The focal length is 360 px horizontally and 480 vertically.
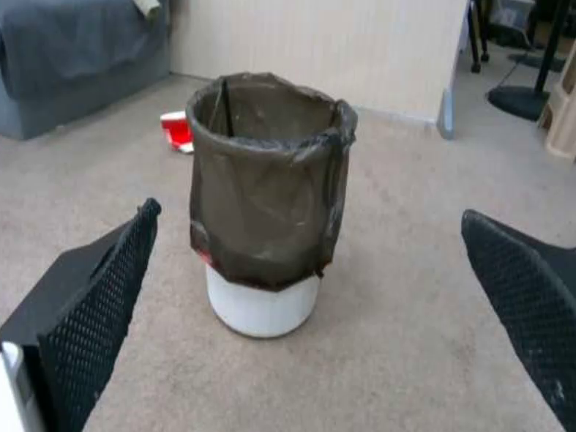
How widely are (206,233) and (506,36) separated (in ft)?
12.24

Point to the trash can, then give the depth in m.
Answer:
(267, 197), 0.455 m

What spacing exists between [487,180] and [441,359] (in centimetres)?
70.7

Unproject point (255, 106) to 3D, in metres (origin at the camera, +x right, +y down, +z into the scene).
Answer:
(-0.059, -0.147, 0.647)

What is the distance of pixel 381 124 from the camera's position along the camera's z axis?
4.585 feet

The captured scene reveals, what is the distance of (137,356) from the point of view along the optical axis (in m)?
0.50

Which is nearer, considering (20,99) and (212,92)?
(212,92)

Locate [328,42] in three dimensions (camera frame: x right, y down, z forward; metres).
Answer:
(0.166, -0.526, 1.463)

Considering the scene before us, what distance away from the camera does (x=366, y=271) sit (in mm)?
713

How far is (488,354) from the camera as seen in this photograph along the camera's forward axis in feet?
1.88

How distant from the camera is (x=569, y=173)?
120.6cm

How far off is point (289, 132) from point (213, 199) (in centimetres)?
22.3

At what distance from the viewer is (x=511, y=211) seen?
961mm

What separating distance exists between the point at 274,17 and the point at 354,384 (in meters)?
1.26

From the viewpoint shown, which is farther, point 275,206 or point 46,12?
point 46,12

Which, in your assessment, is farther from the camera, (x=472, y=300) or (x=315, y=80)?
(x=315, y=80)

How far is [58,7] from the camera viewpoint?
1.02m

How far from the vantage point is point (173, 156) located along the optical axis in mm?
1037
